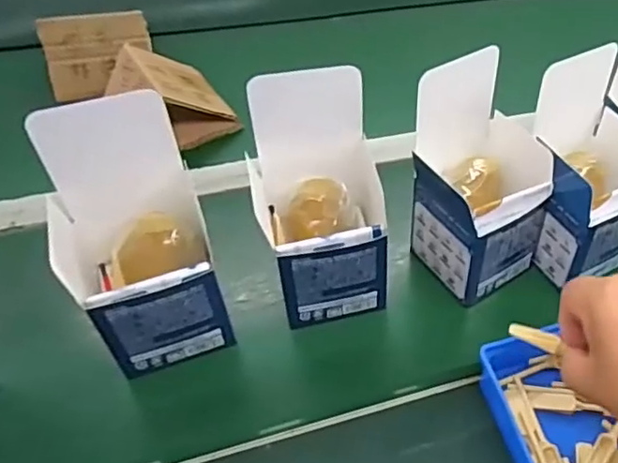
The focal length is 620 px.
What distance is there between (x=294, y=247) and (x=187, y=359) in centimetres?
13.1

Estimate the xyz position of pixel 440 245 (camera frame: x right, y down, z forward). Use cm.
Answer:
(10.9, 1.1, 50.3)

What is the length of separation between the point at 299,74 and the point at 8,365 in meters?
0.31

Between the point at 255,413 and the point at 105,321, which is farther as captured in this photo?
the point at 255,413

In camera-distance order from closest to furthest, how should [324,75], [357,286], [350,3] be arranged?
[324,75]
[357,286]
[350,3]

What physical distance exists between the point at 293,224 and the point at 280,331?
0.09 metres

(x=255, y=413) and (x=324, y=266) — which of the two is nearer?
(x=324, y=266)

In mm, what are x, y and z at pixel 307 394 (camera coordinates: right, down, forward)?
(1, 134, 524)

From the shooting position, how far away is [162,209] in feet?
1.55

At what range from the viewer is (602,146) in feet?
1.61

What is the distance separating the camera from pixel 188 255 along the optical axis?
1.579 ft

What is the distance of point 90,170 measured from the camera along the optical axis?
0.46 meters

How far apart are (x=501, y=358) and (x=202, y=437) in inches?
9.55

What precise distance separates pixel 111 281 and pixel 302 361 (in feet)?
0.52

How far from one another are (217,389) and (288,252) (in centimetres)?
13.9

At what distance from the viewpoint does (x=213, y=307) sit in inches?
18.56

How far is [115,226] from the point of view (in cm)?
48.5

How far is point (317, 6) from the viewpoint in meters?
0.88

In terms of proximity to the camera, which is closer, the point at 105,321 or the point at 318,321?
the point at 105,321

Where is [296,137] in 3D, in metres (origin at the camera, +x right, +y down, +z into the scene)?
(-0.007, -0.071, 0.477)

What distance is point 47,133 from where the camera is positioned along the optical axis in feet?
1.42

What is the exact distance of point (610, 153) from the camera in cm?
48.5

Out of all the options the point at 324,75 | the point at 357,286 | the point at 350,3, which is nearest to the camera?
the point at 324,75
